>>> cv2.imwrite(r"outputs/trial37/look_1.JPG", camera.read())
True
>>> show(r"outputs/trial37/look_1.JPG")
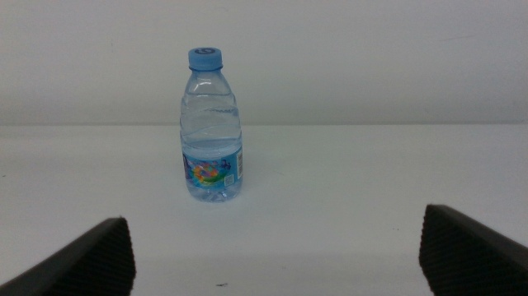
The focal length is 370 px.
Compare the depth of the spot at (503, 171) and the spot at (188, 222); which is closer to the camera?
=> the spot at (188, 222)
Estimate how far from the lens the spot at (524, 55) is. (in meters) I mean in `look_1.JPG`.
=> 0.592 m
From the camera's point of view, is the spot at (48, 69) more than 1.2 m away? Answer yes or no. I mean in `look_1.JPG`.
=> no
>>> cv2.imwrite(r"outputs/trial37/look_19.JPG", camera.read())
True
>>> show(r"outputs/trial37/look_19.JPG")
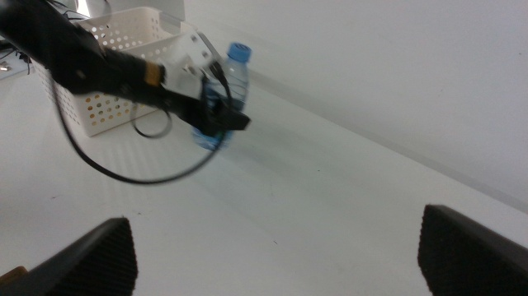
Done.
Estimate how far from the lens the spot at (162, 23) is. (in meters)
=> 0.776 m
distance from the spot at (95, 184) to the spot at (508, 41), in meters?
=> 0.630 m
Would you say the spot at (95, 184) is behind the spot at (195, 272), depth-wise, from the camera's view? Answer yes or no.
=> yes
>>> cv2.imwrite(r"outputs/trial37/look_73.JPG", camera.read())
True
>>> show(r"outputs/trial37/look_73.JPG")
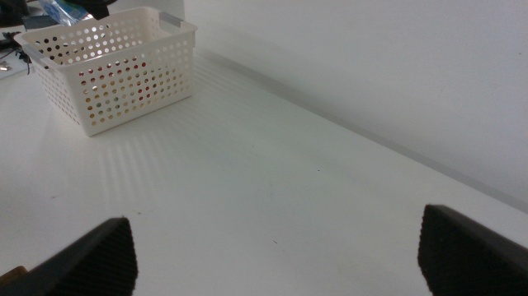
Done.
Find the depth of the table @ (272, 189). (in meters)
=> 0.575 m
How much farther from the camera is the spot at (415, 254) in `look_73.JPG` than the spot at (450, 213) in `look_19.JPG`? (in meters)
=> 0.385 m
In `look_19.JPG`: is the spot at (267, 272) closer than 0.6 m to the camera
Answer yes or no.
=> yes
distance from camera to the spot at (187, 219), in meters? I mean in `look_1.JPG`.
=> 0.403 m
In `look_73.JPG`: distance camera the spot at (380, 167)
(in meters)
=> 0.636 m
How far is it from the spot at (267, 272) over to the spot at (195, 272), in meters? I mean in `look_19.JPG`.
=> 0.088 m
